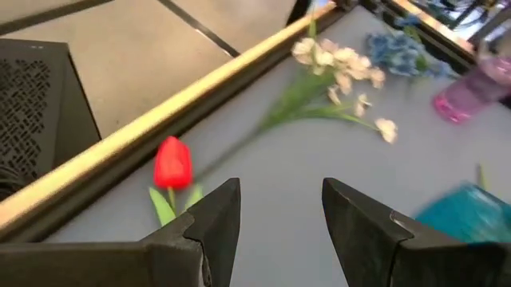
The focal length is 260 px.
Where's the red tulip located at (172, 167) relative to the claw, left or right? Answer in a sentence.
The side of the gripper that the red tulip located at (172, 167) is on is the left.
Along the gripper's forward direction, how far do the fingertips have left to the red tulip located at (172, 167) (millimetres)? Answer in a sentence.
The axial distance from the jaws to the red tulip located at (172, 167) is 111 millimetres.
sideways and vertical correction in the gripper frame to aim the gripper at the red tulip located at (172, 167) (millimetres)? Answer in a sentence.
To line the gripper up with the red tulip located at (172, 167) in its own frame, it should move 86 millimetres to the left and 41 millimetres down.
